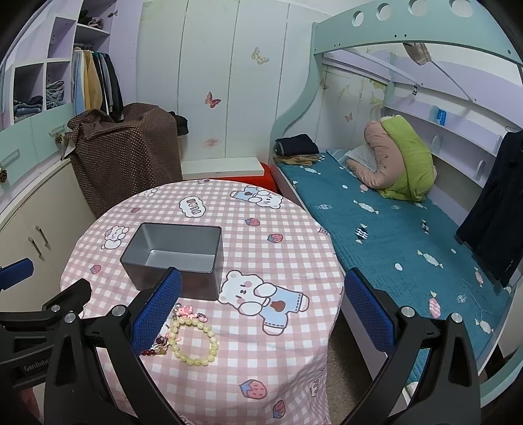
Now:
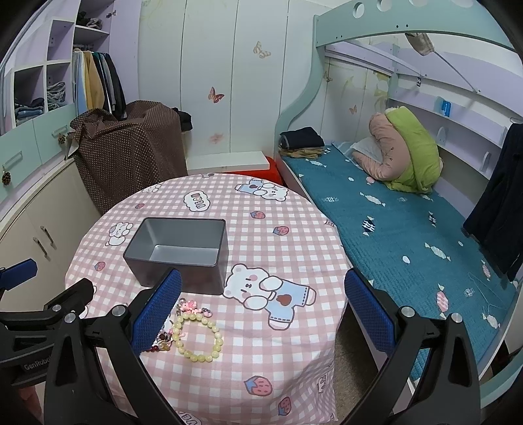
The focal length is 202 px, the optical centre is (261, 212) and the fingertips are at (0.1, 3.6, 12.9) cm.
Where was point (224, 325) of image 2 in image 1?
[219, 330]
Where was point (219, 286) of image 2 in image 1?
[215, 291]
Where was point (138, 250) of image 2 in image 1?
[135, 255]
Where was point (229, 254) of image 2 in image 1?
[224, 260]
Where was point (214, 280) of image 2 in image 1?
[210, 285]
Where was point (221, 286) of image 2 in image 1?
[216, 292]
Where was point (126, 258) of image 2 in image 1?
[123, 262]
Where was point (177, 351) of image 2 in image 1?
[174, 355]
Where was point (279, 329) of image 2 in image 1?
[273, 334]
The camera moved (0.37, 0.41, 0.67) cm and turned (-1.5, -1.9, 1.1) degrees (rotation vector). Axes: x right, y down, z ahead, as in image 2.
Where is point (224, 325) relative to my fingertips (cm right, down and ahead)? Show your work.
Match in image 1: (219, 330)
Lens distortion: too large to triangulate
Estimated depth ≈ 23.5 cm
Right of the camera ≈ -4.9 cm
Down from the camera ≈ 14.9 cm
Offset = (right, down, depth) - fingertips = (-4.9, 14.9, 23.5) - (0.1, 3.6, 12.9) = (-5.0, 11.3, 10.6) cm
Between the fingers? no
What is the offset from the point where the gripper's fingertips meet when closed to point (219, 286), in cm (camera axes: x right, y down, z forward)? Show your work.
Match in image 1: (215, 291)
Lens distortion: small
Without the rotation = (215, 291) rotated by (1.5, 1.9, -1.1) degrees = (224, 285)
Disparity in x = 224 - 219 = 5 px, too small to triangulate
Estimated depth ≈ 26.2 cm
Right of the camera ≈ -5.7 cm
Down from the camera ≈ 10.1 cm
Offset = (right, down, depth) - fingertips = (-5.7, 10.1, 26.2) - (0.1, 3.6, 12.9) = (-5.8, 6.5, 13.3) cm
Between the fingers? no
